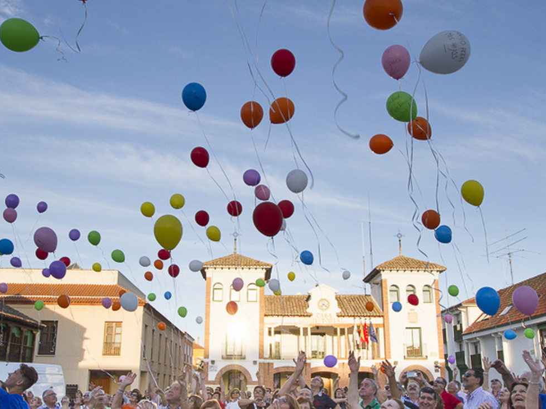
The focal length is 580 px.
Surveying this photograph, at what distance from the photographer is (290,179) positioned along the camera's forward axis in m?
11.2

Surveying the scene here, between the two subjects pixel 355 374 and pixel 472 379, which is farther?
pixel 472 379

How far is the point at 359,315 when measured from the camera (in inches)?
1376

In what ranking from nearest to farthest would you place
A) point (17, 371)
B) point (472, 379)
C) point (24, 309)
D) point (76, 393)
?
point (17, 371), point (472, 379), point (76, 393), point (24, 309)

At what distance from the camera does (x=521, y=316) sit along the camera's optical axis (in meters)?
31.9

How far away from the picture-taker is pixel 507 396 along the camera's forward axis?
6.00m

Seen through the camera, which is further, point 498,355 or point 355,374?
point 498,355

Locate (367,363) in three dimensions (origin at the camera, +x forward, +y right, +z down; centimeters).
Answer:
(3412, 551, 930)

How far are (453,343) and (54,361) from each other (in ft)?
87.0

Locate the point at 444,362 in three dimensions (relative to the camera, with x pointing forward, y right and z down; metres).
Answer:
(34.78, 10.19, 9.39)

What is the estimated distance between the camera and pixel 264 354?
1337 inches

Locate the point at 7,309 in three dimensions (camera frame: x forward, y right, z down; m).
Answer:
(29.32, -13.43, 5.29)

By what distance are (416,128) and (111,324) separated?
1038 inches

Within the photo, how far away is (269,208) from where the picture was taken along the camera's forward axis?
8.95 meters

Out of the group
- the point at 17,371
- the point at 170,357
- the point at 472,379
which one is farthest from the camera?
the point at 170,357

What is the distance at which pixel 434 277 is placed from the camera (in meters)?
35.7

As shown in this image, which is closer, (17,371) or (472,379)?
(17,371)

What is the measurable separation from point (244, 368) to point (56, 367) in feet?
59.0

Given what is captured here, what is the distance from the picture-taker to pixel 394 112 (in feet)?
29.1

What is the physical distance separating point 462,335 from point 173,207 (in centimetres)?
3061

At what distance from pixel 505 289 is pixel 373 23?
112ft

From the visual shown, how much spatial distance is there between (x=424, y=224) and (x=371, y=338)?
929 inches

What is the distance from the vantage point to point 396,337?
34.3m
